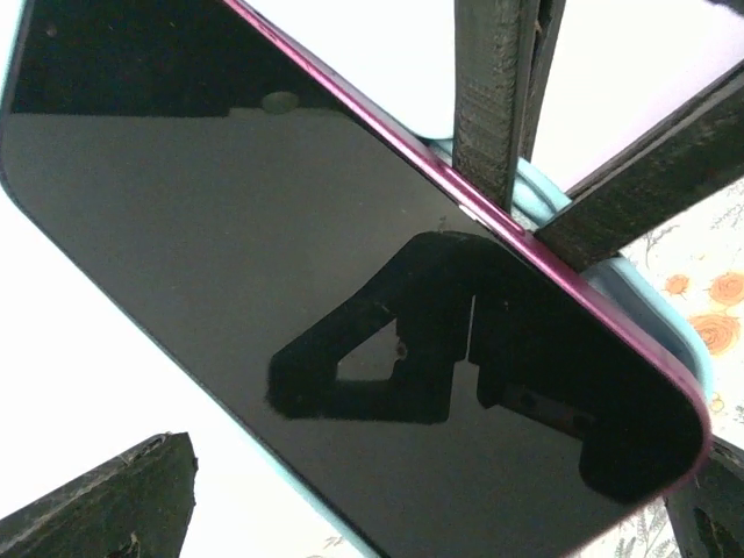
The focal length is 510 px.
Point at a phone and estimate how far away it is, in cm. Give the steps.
Location: (460, 400)
Edge pixels: (19, 26), (606, 528)
Apparent span = sqrt((606 - 19)^2 + (528 - 26)^2) = 772 px
True span ≈ 14.6 cm
Depth = focal length * true span / apparent span = 510 * 14.6 / 772 = 9.6 cm
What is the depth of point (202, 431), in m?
0.406
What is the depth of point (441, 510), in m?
0.100
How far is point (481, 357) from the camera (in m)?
0.085
